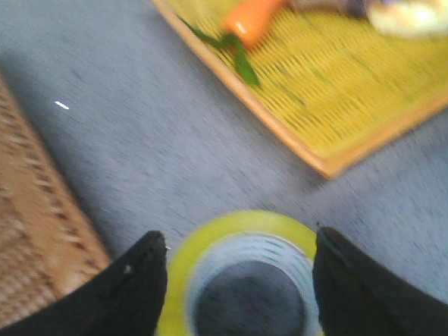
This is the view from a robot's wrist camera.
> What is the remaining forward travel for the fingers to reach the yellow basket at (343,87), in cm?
Roughly 26.8 cm ahead of the tips.
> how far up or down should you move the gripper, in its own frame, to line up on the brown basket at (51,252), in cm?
Move 6.6 cm down.
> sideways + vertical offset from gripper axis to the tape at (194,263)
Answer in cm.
You'd move 2.6 cm to the left and 6.5 cm down.
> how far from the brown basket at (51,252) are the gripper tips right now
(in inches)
It's 7.1 in.
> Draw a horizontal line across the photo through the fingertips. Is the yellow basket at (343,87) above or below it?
The yellow basket at (343,87) appears above the fingertips in the photo.
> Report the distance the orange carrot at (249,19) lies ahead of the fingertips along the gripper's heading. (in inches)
Around 11.5 in to go.
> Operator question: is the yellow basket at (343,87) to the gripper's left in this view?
No.
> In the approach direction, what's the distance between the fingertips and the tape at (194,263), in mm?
Approximately 99 mm.
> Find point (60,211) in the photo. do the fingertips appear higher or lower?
The fingertips are lower in the photo.
